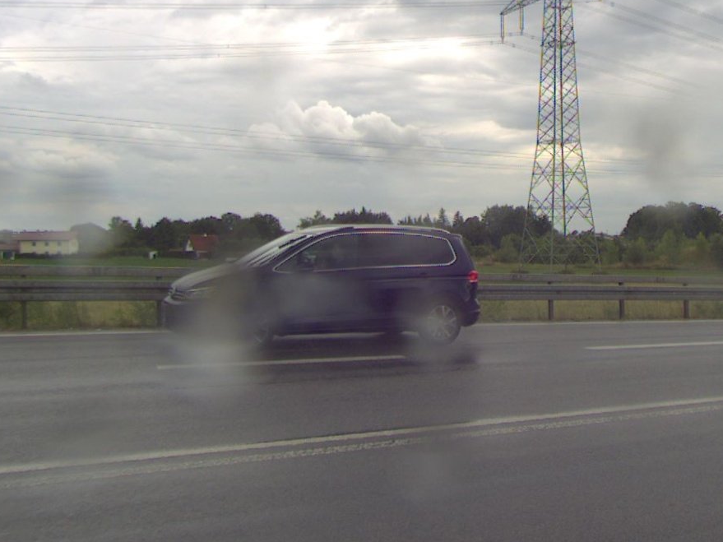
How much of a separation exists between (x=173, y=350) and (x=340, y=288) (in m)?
2.28

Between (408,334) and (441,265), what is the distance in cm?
107

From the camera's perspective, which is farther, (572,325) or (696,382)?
(572,325)

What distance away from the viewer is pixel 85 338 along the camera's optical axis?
1086 centimetres

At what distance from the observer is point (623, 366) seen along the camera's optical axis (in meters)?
9.20

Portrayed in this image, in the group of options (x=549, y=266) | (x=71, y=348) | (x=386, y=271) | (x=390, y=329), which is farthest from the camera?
(x=549, y=266)

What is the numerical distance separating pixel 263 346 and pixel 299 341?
55cm

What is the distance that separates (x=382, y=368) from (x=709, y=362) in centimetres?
409

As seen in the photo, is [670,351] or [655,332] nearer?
[670,351]

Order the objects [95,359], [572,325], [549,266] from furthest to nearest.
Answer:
1. [549,266]
2. [572,325]
3. [95,359]

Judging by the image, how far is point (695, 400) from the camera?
7170 millimetres

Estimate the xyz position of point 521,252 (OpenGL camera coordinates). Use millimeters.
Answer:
(2471, 258, -12237)

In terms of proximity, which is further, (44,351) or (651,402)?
(44,351)

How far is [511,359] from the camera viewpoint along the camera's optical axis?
31.2 ft

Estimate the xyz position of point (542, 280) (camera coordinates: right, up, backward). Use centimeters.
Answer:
(379, -18, -1661)

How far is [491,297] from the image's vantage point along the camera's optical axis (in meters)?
11.8

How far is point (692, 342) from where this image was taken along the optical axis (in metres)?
11.5

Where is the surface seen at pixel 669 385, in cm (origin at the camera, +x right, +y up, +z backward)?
(316, -113, -803)

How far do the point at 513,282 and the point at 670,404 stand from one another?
504 centimetres

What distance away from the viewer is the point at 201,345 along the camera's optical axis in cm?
1048

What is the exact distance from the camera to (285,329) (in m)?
12.2

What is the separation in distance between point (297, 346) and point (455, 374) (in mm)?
2581

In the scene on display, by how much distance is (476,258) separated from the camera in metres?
12.0
